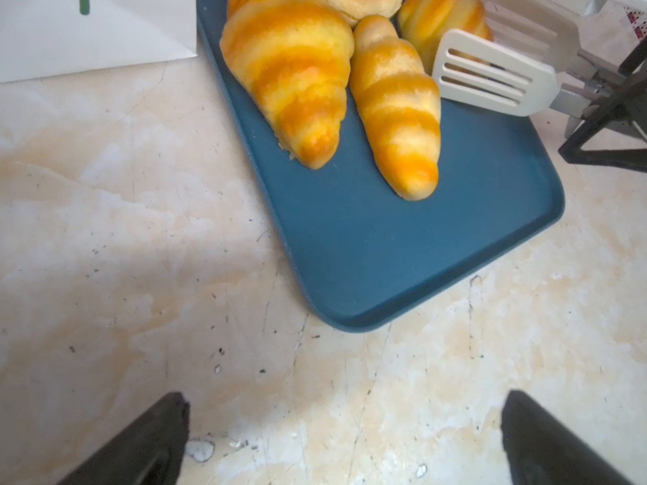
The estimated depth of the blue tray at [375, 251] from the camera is 9 in.
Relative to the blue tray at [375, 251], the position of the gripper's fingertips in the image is lower.
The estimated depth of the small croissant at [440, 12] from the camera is 10 in.
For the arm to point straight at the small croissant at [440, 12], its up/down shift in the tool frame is 4 in up.
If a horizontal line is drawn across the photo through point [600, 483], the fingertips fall above it.
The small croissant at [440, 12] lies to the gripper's right.
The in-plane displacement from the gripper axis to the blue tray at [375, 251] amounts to 1 in to the right and 1 in down.
